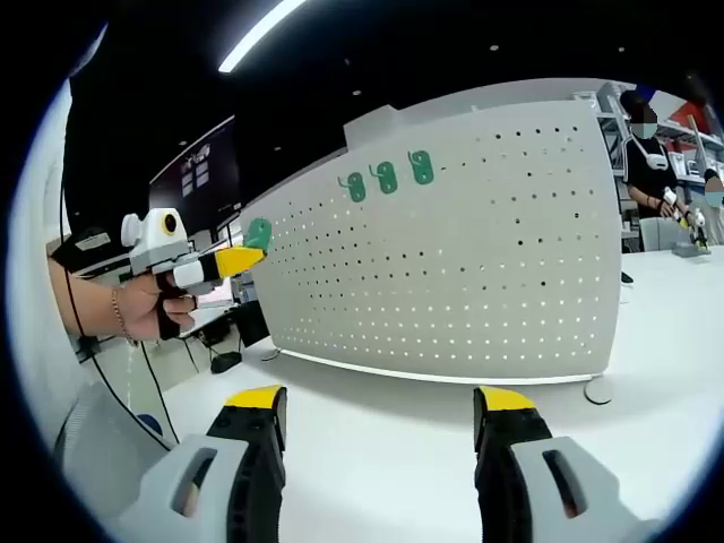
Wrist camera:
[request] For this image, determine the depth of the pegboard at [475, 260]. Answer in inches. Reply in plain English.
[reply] Along the camera's viewing axis, the pegboard at [475, 260] is 10.9 inches out.
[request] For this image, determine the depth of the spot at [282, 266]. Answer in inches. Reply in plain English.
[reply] Along the camera's viewing axis, the spot at [282, 266] is 18.6 inches out.
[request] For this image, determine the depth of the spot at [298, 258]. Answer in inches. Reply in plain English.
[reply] Along the camera's viewing axis, the spot at [298, 258] is 17.3 inches out.
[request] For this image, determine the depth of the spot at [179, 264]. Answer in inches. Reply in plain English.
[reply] Along the camera's viewing axis, the spot at [179, 264] is 7.0 inches out.
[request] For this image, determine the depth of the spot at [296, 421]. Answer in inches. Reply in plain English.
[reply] Along the camera's viewing axis, the spot at [296, 421] is 12.1 inches out.
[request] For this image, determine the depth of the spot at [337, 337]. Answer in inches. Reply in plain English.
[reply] Along the camera's viewing axis, the spot at [337, 337] is 17.4 inches out.
